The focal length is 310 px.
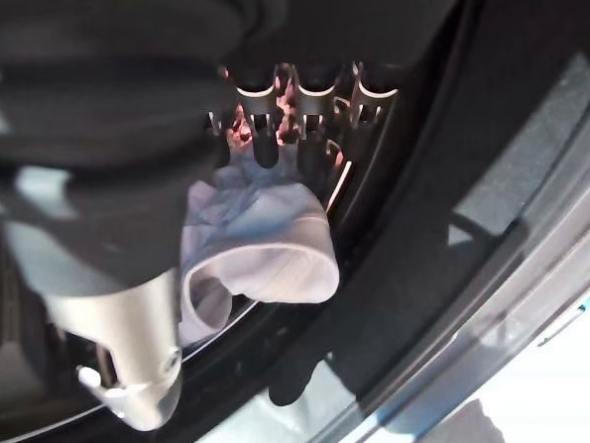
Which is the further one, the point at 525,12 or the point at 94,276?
the point at 525,12

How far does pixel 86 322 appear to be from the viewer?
0.223 ft

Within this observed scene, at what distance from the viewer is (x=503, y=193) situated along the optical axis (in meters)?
0.12

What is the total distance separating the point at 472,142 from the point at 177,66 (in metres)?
0.12

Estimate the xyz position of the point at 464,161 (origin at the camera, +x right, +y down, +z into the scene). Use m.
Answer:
(0.066, -0.023, 0.129)

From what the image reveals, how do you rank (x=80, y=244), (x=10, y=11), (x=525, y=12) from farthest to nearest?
(x=525, y=12) → (x=80, y=244) → (x=10, y=11)

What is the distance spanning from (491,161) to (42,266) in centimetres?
14.2

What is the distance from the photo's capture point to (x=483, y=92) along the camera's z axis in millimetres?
124

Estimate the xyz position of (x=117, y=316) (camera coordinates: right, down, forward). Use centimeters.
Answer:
(-4.2, 2.2, 7.0)

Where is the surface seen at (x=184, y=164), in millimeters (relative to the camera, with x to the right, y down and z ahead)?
(-21, -11, 61)

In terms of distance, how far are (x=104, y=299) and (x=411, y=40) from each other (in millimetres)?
87

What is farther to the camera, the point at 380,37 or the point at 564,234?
the point at 564,234

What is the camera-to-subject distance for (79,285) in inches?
2.48

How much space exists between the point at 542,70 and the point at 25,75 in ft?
0.47

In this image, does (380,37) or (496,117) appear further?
(496,117)

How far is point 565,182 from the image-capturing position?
112 mm

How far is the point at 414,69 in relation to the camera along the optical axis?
13.3 centimetres

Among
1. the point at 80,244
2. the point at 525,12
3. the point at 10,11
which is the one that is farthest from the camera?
the point at 525,12

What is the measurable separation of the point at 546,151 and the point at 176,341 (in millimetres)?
136

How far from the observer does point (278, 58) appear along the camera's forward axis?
0.223 feet

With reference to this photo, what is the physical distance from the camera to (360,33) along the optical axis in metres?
0.07

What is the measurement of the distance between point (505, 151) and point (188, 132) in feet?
0.37

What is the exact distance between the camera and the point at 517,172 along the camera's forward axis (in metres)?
0.12
